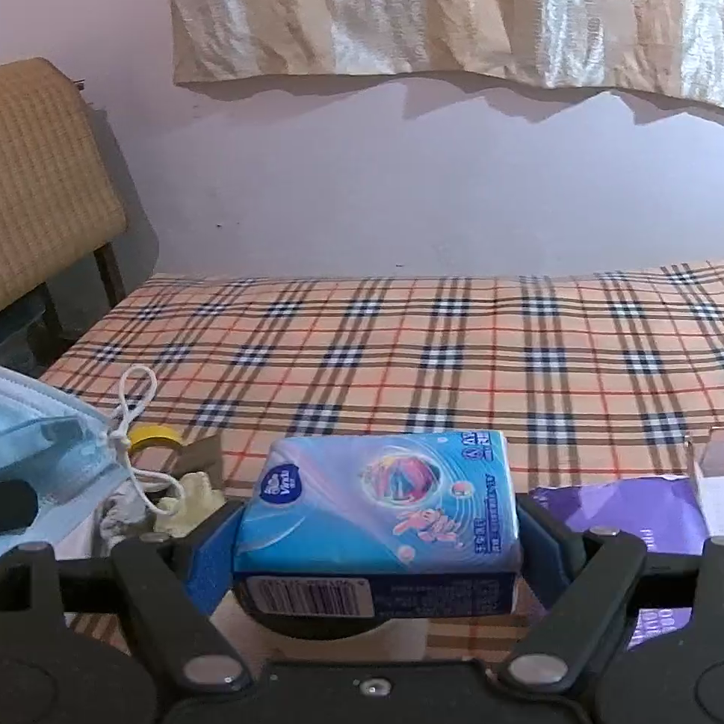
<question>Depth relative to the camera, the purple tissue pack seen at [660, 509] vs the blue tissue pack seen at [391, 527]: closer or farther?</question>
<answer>Farther.</answer>
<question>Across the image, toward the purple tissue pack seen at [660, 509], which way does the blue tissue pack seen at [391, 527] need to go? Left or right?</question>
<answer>Right.</answer>
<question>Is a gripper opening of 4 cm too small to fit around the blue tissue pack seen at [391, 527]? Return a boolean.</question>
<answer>True</answer>
